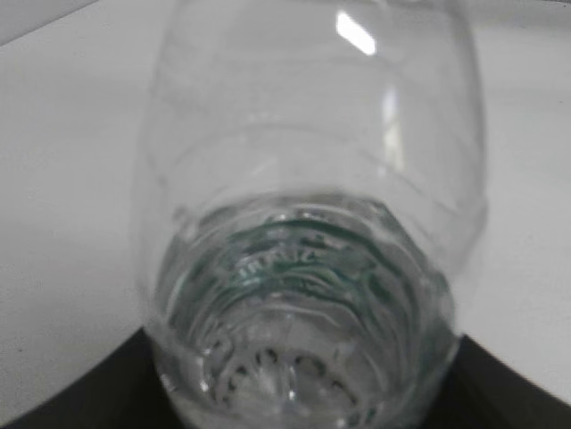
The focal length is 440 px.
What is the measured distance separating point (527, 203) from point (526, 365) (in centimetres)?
9.4

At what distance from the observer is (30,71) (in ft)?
1.01

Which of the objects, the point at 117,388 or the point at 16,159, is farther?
the point at 16,159

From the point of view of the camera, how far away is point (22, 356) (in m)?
0.16

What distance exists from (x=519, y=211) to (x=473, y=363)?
0.509 ft

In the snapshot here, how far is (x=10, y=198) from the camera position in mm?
216

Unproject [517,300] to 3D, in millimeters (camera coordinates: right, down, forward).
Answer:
(91, 39, 174)

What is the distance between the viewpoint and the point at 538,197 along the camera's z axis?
0.22 m

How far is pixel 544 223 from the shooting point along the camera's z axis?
0.686 feet

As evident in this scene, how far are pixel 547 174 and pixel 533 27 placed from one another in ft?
0.81

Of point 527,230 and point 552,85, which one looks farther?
point 552,85

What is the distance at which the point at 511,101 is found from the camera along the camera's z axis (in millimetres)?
299

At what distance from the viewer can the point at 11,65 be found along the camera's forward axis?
1.026 ft

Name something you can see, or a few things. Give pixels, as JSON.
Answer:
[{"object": "bottle", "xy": [312, 232]}]

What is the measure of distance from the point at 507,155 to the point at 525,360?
5.24 inches

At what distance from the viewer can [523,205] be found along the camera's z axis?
21.9cm

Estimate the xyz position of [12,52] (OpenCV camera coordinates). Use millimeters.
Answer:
(-204, -111, 326)

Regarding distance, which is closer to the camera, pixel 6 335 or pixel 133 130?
pixel 6 335
